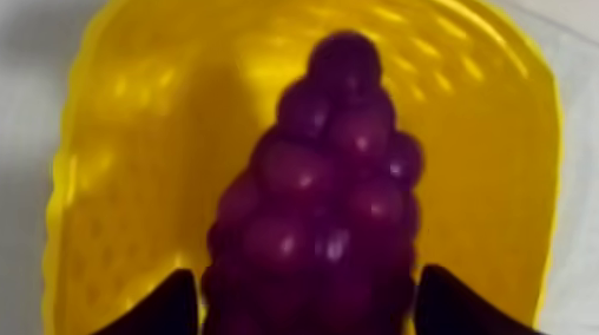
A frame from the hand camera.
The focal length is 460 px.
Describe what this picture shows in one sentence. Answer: A shiny purple bunch of grapes, probably a toy, is in or over a yellow plastic basket on a pale surface, with dark gripper fingers at the bottom edge.
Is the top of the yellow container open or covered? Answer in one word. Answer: Open
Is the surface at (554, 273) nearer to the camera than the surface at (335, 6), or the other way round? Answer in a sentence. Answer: Of the two, the surface at (335, 6) and the surface at (554, 273), the one nearest the camera is the surface at (335, 6).
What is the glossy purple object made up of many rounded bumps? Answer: A bunch of grapes, likely plastic
